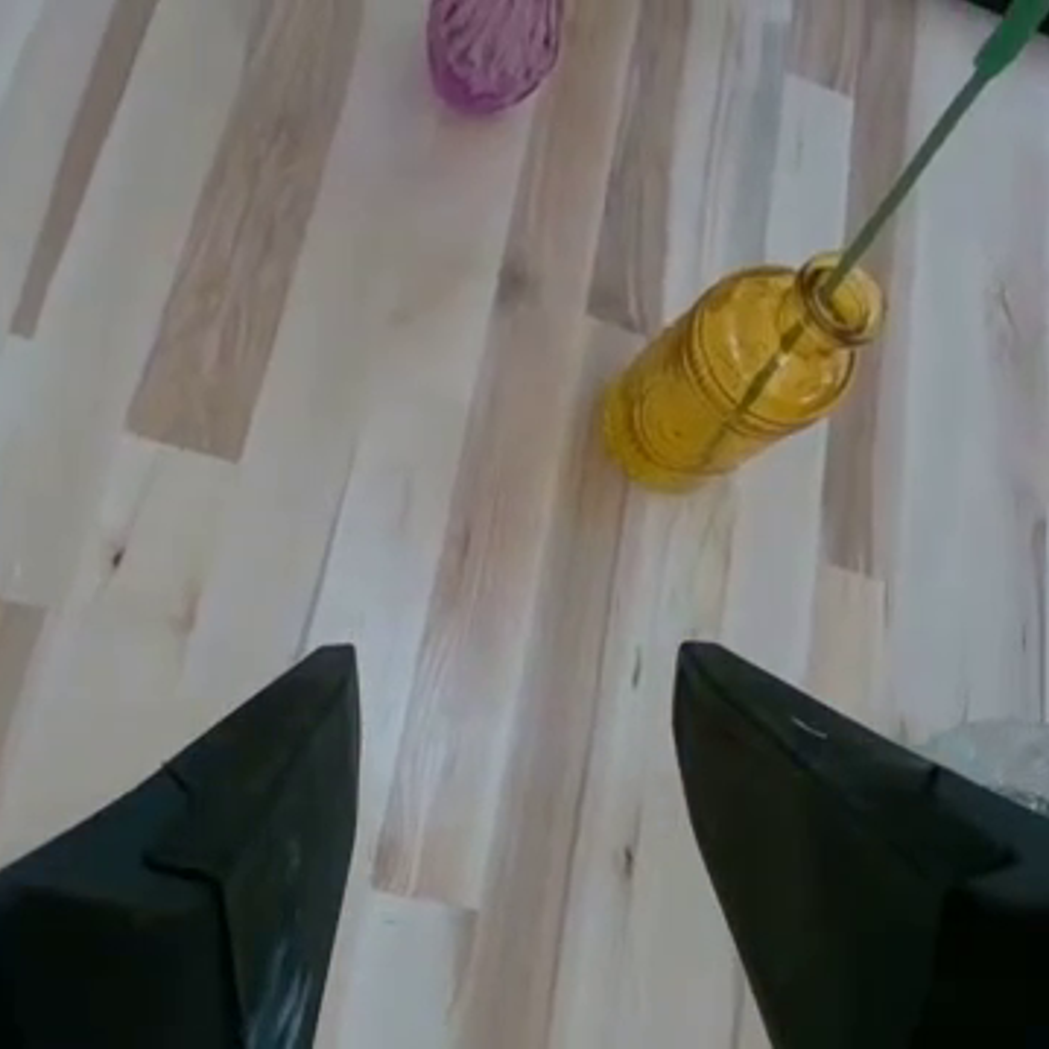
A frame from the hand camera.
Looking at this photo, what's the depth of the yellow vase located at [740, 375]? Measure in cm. 34 cm
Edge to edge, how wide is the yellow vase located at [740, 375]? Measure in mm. 59 mm
